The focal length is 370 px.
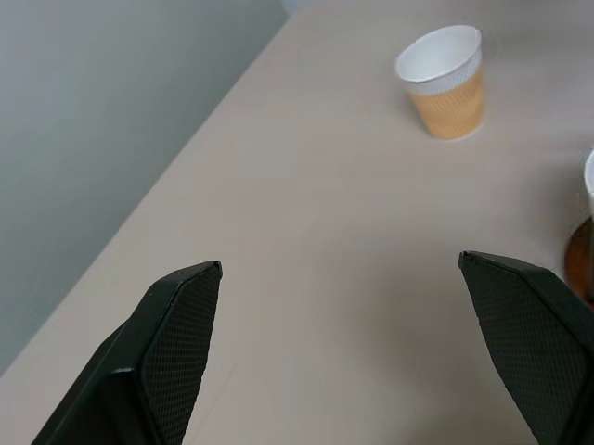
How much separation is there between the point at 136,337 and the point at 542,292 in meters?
0.076

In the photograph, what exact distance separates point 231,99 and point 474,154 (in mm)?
477

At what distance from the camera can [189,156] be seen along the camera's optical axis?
2.035ft

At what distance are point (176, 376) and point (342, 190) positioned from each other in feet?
1.088

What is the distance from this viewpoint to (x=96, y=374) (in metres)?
0.058

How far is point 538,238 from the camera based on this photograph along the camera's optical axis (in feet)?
0.857

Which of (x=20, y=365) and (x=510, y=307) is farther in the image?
(x=20, y=365)

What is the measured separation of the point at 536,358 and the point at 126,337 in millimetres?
77

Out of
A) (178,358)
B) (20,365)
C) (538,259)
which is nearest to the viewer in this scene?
(178,358)

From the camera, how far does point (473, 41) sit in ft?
0.988

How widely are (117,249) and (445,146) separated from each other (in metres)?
0.486

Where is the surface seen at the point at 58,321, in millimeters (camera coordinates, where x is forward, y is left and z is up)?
(535, 354, -145)

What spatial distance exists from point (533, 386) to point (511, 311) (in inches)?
0.59

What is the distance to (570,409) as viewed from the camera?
6.2 cm

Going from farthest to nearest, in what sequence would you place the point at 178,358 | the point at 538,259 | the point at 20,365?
the point at 20,365
the point at 538,259
the point at 178,358

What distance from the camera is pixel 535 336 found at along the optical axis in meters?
0.070

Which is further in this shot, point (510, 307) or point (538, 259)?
point (538, 259)

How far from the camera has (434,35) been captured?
0.327 metres

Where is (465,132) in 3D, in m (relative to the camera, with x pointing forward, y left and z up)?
(0.346, -0.160, 0.087)

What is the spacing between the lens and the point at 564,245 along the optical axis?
0.824ft

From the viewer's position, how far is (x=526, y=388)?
7.4cm

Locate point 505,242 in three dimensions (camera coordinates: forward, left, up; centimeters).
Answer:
(27.0, -15.4, -1.4)
